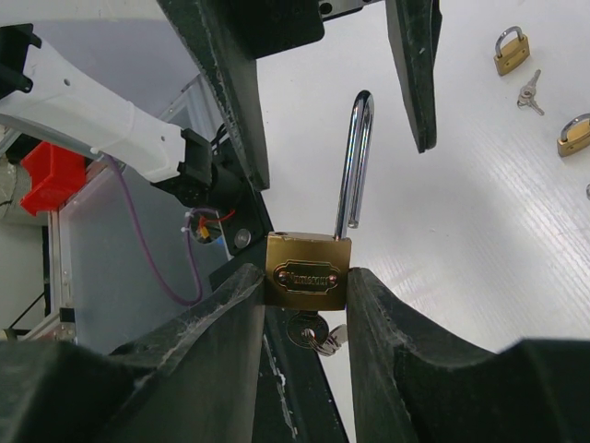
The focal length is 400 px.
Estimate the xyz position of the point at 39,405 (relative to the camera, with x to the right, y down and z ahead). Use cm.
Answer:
(-2.0, 1.4, 3.1)

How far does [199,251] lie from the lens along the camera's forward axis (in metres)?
0.661

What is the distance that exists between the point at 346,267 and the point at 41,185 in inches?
37.65

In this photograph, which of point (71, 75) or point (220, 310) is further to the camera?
point (71, 75)

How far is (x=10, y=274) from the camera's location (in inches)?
87.21

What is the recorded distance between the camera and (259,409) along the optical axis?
0.075 m

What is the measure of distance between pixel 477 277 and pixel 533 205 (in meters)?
0.092

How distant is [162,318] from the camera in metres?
0.671

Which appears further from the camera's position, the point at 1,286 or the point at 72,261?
the point at 1,286

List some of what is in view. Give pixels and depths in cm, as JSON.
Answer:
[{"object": "small key", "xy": [529, 92], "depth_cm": 41.7}, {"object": "brass padlock", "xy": [308, 269], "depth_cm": 13.9}]

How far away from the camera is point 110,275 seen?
0.789 m

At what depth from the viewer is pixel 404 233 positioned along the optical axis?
464mm

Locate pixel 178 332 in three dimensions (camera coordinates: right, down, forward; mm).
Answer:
(-23, 22, 80)

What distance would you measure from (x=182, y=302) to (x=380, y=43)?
490 mm

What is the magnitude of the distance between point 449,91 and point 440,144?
2.70 inches

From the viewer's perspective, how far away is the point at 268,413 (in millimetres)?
89

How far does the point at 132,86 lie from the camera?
75.7 centimetres
